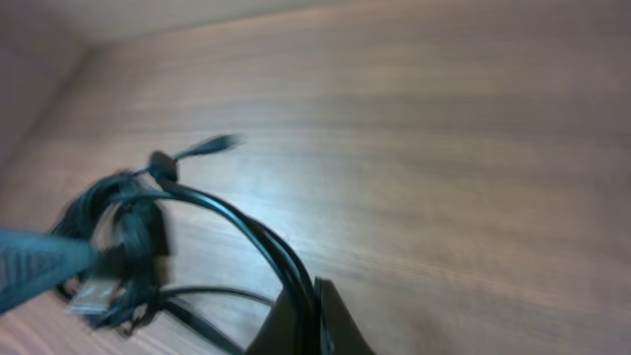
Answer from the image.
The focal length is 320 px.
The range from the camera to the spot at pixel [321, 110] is 41.2 cm.
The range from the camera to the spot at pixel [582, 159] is 27.4 cm.
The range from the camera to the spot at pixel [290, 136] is 41.2 cm.
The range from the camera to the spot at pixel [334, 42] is 46.2 cm.
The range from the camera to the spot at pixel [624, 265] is 23.3 cm.
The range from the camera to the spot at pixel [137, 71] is 65.0 cm.
